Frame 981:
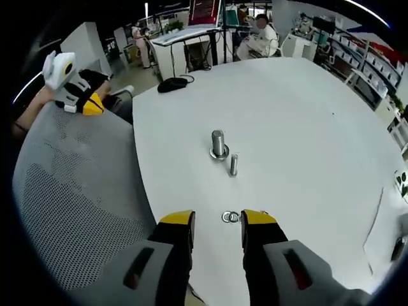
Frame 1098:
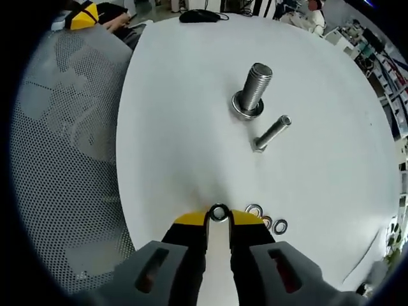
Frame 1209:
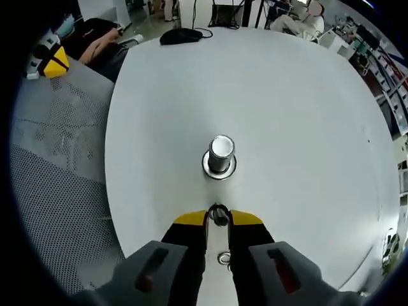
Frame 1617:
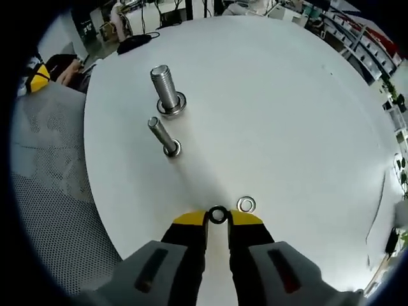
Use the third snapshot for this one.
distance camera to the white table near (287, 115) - 18.7 centimetres
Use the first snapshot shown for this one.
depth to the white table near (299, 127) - 29.5 centimetres
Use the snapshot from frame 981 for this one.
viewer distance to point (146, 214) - 22.9 centimetres
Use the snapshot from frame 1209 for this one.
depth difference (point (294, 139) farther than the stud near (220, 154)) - 8.0 centimetres
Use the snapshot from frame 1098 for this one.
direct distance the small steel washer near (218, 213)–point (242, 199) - 2.7 centimetres
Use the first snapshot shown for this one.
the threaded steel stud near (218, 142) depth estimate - 21.5 centimetres
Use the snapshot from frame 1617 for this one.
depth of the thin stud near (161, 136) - 10.4 centimetres
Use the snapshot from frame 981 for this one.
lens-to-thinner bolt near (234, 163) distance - 20.9 centimetres
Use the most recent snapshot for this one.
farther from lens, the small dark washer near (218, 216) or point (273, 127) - point (273, 127)
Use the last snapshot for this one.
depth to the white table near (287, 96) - 18.1 centimetres
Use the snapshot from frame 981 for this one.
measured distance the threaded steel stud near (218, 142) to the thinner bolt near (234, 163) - 4.1 centimetres
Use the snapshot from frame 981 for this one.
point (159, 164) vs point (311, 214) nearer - point (311, 214)
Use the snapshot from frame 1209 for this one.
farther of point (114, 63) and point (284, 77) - point (114, 63)
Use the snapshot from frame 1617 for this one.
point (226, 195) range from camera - 13.3 centimetres
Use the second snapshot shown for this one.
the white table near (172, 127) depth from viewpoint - 14.8 centimetres
